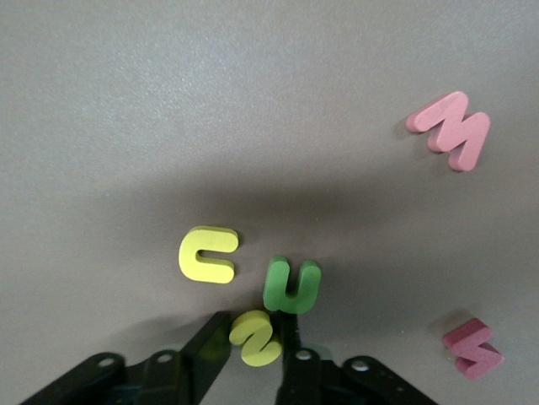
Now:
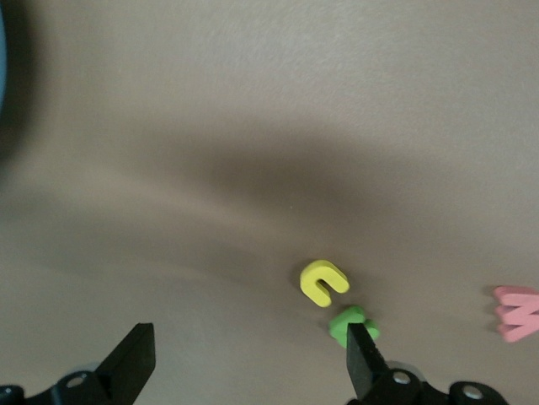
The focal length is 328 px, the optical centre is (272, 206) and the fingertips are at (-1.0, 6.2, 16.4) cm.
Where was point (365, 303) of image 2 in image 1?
[280, 249]
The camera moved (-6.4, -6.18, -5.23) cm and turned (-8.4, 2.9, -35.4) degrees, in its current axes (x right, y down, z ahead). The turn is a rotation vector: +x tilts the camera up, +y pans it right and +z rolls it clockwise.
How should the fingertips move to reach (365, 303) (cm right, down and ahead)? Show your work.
Same point in image 1: (280, 249)
Lens distortion: small
Corrected for the turn = (280, 249) rotated by (8.4, -2.9, 35.4) degrees = (253, 195)
Shift in x = 253 - 365 = -112 px
Pixels from centre = 253 - 272 = -19 px
Depth = (focal length * move right - pixels from centre * move ahead) / shift = (328 * (-6.4) - (-19) * (-5.23)) / (-112) = (-2099.2 - 99.37) / (-112) = -2198.57 / (-112) = 19.6 cm
Right of the camera = (x - centre x) * depth / focal length = (365 - 272) * 19.6 / 328 = 5.6 cm
Down from the camera = (y - centre y) * depth / focal length = (303 - 206) * 19.6 / 328 = 5.8 cm
From the fingertips = (right, down, depth) - fingertips = (5.6, 5.8, 19.6) - (-1.0, 6.2, 16.4) = (6.6, -0.4, 3.2) cm
Would closing now pinch that exact spot? no
